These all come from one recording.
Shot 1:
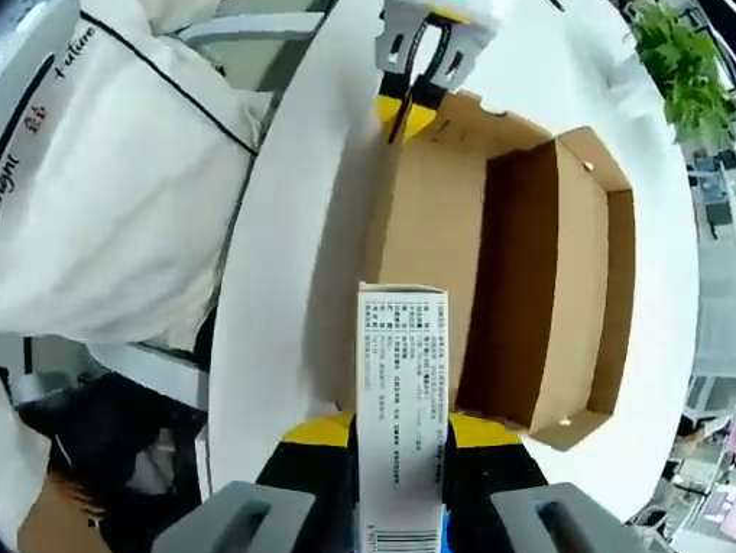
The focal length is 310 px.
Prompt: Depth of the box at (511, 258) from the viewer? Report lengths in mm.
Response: around 279 millimetres

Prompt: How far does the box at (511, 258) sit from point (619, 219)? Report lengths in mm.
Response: around 186 millimetres

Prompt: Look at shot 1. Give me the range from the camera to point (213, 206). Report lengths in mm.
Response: around 259 millimetres

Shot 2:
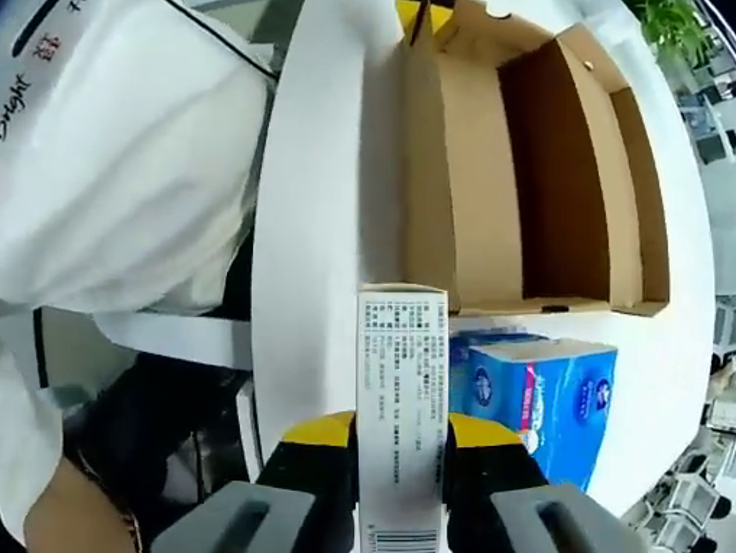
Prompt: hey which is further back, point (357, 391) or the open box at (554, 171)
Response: the open box at (554, 171)

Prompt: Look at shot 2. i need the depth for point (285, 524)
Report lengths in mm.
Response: around 45 millimetres

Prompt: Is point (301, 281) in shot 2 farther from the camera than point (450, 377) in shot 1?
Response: no

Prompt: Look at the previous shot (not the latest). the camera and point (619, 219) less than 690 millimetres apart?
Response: yes

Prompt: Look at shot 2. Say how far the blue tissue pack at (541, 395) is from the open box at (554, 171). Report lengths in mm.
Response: around 219 millimetres

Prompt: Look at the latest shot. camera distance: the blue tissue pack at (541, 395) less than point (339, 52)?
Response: yes

